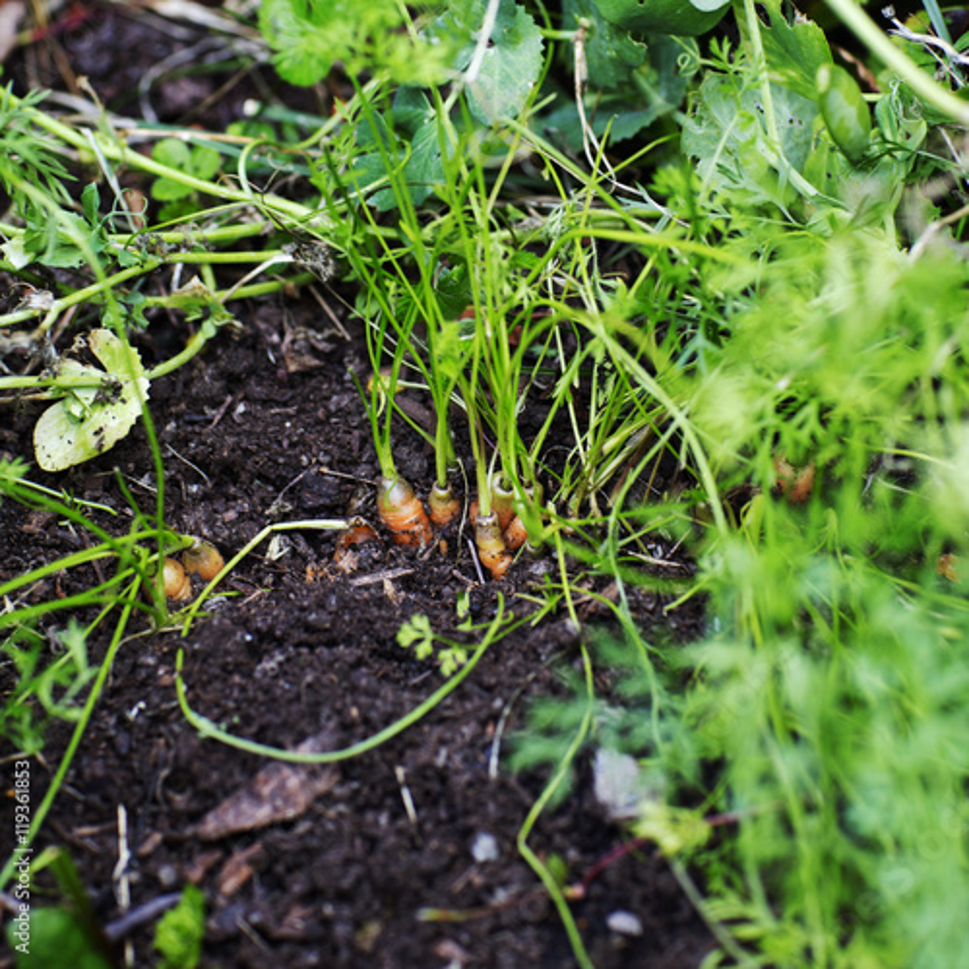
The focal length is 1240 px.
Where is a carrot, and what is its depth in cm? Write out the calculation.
Position in the image: (404, 512)
Opposite edges: (382, 479), (423, 547)
Size in pixels = √((423 - 382)² + (547 - 479)²) = 79 px
Actual size ≈ 3.4 cm
Distance = focal length · actual size / size in pixels = 1240 · 3.4 / 79 = 53.4 cm
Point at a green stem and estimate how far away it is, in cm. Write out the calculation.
Position in the image: (345, 750)
Opposite edges: (202, 735), (493, 642)
Size in pixels = √((493 - 202)² + (735 - 642)²) = 305 px
Actual size ≈ 11.2 cm
Distance = focal length · actual size / size in pixels = 1240 · 11.2 / 305 = 45.5 cm
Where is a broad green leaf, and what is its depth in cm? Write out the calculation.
Position in the image: (92, 406)
Opposite edges: (49, 469), (132, 349)
Size in pixels = √((132 - 49)² + (469 - 349)²) = 146 px
Actual size ≈ 6.4 cm
Distance = focal length · actual size / size in pixels = 1240 · 6.4 / 146 = 54.4 cm
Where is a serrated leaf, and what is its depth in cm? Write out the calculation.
Position in the image: (630, 97)
Opposite edges: (562, 136), (694, 51)
Size in pixels = √((694 - 562)² + (136 - 51)²) = 157 px
Actual size ≈ 7.7 cm
Distance = focal length · actual size / size in pixels = 1240 · 7.7 / 157 = 60.8 cm
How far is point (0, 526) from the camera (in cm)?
53.4
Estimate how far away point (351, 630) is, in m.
0.489
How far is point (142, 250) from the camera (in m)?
0.544
